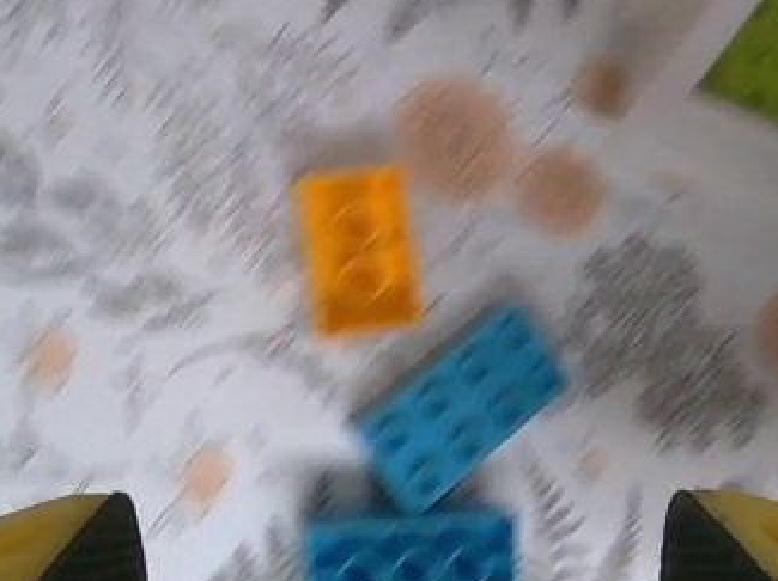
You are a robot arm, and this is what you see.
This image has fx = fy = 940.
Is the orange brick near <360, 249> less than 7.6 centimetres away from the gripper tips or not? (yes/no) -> No.
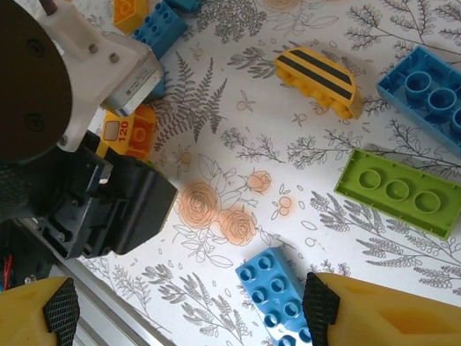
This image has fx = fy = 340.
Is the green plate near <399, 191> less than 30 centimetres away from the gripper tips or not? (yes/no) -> Yes.
